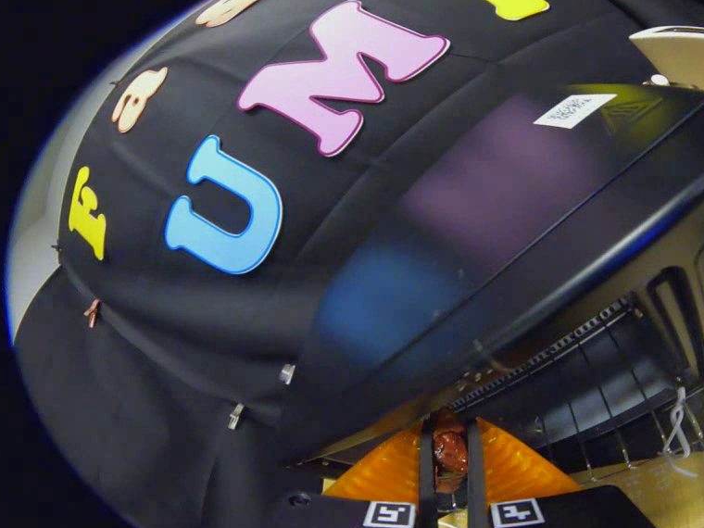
Relative to the camera, pixel x=238, y=340 sits at a depth of 33.7 inches.
Pixel x=371, y=129 and pixel x=260, y=264 differ in depth, and the closer of them is pixel x=371, y=129.
From the viewpoint of this photo, pixel x=198, y=216 is 27.5 inches away.
Between pixel x=232, y=187 and pixel x=441, y=128, the object deeper in the scene is pixel x=232, y=187.
From the viewpoint of this photo, pixel x=318, y=145 is 22.9 inches away.
